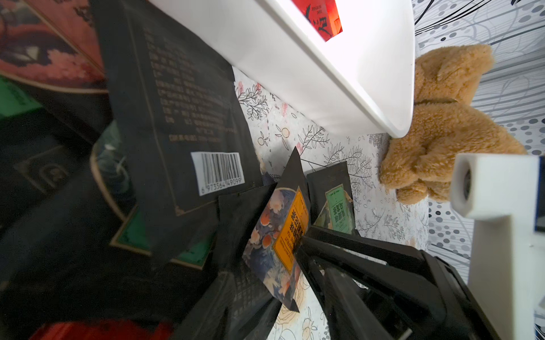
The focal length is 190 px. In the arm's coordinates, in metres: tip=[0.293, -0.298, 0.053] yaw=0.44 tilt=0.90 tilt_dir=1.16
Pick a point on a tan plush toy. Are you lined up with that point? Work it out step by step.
Tan plush toy: at (451, 129)
Spot straight below the gripper: (257, 270)
Error right in the picture ~ 0.284 m
Error up in the picture ~ 0.116 m
Picture right, in the arm's axes = (cos(yaw), sin(yaw)) = (cos(0.44), sin(0.44)) = (0.905, 0.426)
Picture up, in the arm's axes = (-sin(yaw), cos(yaw)) = (-0.426, 0.905)
Move = error right * picture right + error up * picture up = 0.284 * (0.905, 0.426) + 0.116 * (-0.426, 0.905) = (0.208, 0.226) m
Target = tip + move = (0.293, -0.298) + (0.208, 0.226) = (0.501, -0.072) m
Distance to move = sqrt(0.208**2 + 0.226**2) = 0.307 m
Lined up (within 0.02 m)? 0.307 >= 0.02, so no
